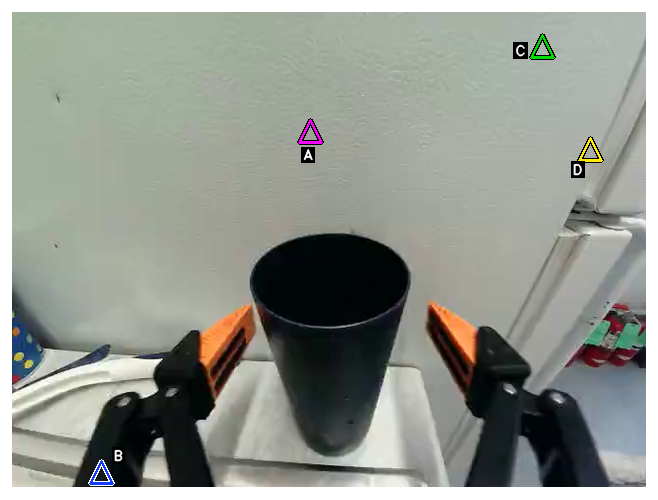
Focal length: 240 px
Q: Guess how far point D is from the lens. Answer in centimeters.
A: 14.3
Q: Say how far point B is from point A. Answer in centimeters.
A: 18.2
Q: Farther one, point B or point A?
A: point A
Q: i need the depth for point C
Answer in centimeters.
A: 12.0
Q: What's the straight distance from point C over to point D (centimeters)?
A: 7.0
